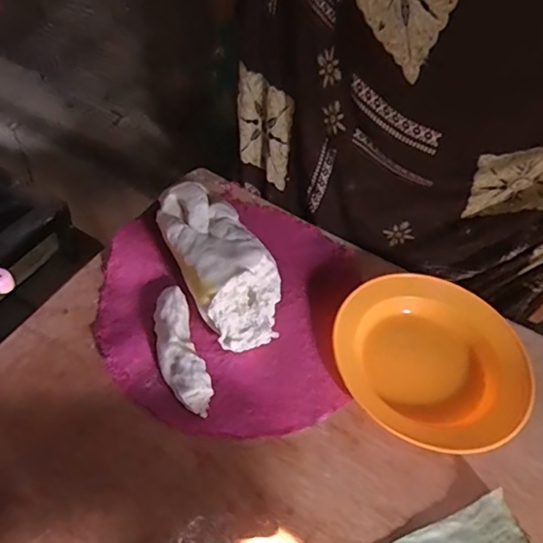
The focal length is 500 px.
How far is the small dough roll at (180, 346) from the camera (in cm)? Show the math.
Opposite edges: (164, 289), (204, 418)
True size: about 15.5 cm
Size in the image = sqrt((204 - 164)^2 + (418 - 289)^2) = 135 px
Depth = focal length * true size / size in the image = 500 * 15.5 / 135 = 57.4 cm
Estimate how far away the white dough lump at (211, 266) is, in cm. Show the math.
Opposite edges: (185, 180), (265, 344)
True size: about 22.5 cm
Size in the image = sqrt((265 - 185)^2 + (344 - 180)^2) = 182 px
Depth = focal length * true size / size in the image = 500 * 22.5 / 182 = 61.8 cm
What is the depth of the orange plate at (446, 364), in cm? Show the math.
Opposite edges: (336, 364), (530, 364)
True size: about 23.0 cm
Size in the image = 530 - 336 = 194 px
Depth = focal length * true size / size in the image = 500 * 23.0 / 194 = 59.3 cm
